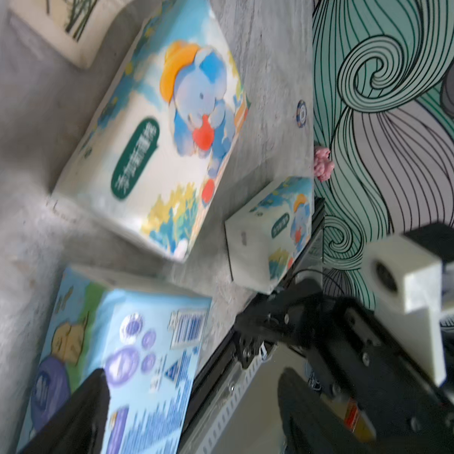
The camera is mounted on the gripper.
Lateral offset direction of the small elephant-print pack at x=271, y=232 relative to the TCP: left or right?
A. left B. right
B.
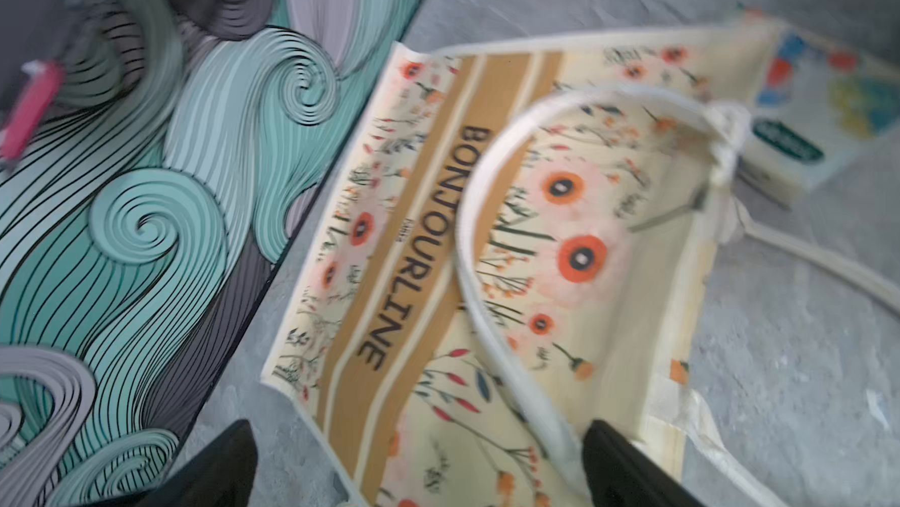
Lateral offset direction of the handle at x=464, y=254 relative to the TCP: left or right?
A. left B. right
B.
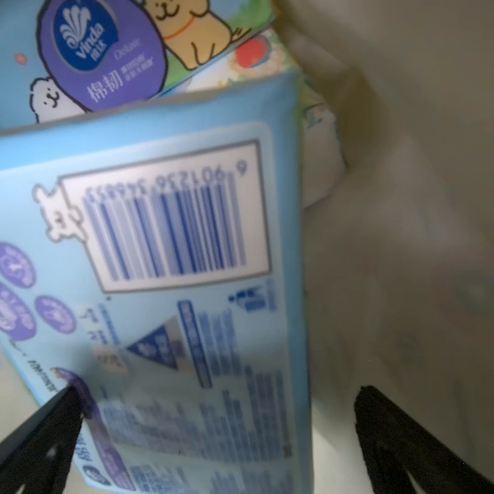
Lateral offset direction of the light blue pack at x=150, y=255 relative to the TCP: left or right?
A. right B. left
B.
